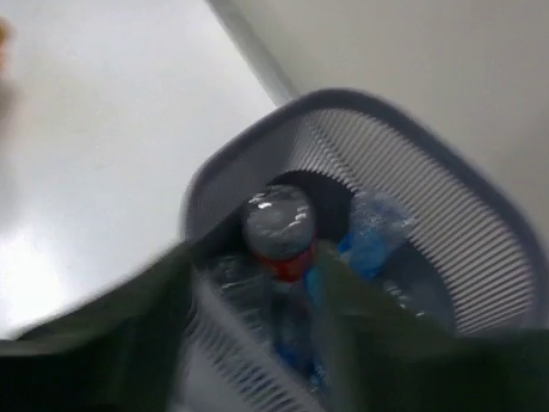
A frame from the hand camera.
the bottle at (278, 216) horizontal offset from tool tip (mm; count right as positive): +10
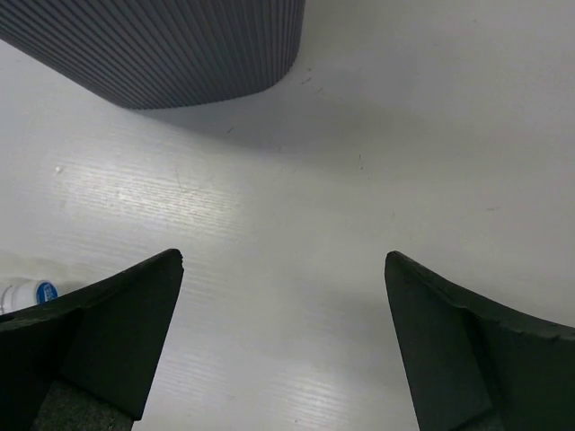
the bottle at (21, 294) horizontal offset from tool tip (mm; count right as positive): -198
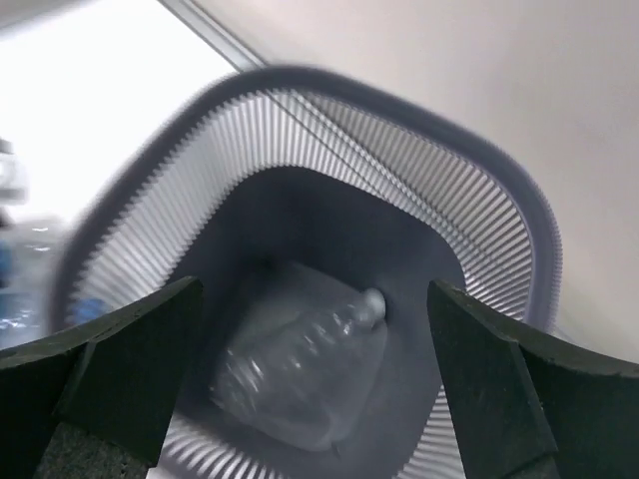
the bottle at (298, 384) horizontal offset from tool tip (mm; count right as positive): -29
